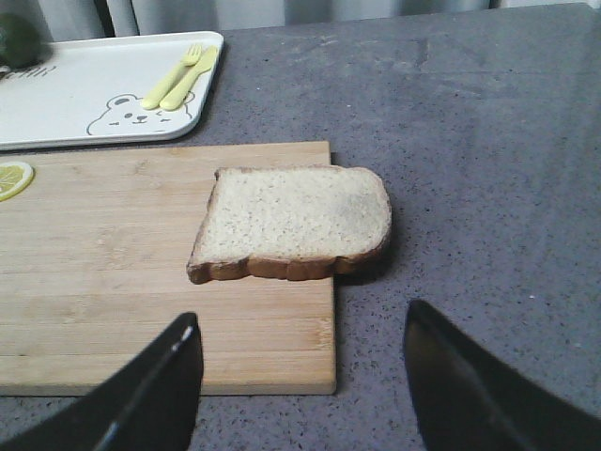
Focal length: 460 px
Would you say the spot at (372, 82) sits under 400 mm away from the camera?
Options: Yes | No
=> No
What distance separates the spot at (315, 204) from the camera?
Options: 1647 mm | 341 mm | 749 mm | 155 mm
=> 341 mm
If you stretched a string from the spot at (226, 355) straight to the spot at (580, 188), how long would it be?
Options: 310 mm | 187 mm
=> 310 mm
